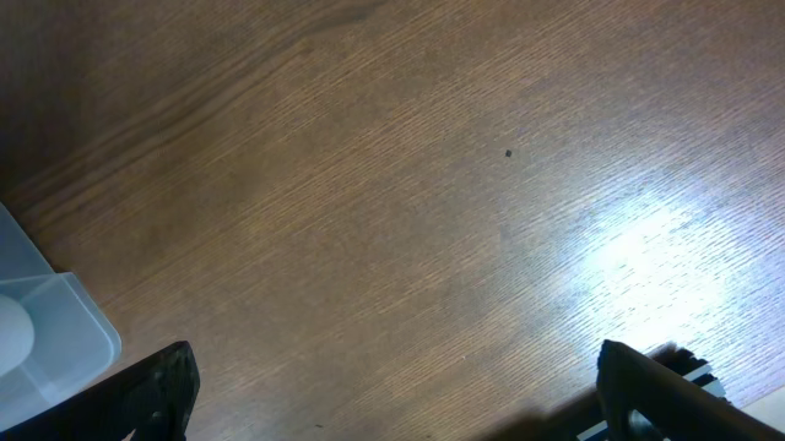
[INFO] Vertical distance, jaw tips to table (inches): 7.4
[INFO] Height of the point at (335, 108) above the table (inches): 0.0
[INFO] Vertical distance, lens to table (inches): 11.0
